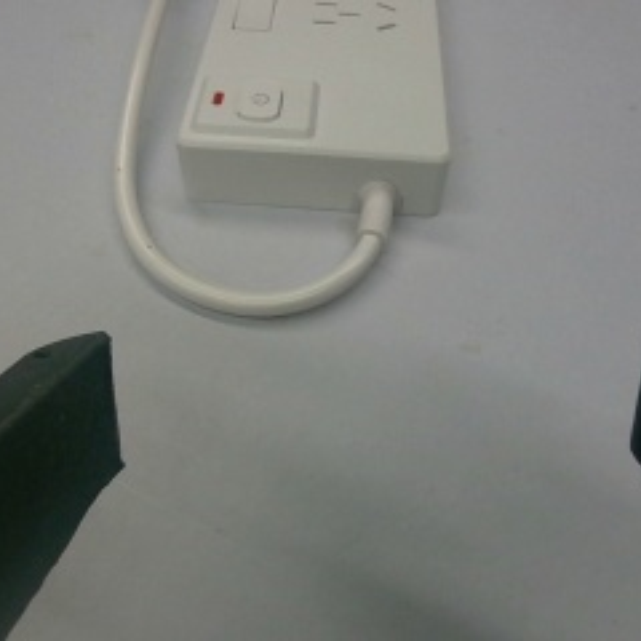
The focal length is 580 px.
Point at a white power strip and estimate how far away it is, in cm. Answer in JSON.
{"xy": [313, 121], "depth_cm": 18.3}
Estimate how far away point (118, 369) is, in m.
0.161
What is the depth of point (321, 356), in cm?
16.6
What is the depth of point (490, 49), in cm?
25.0
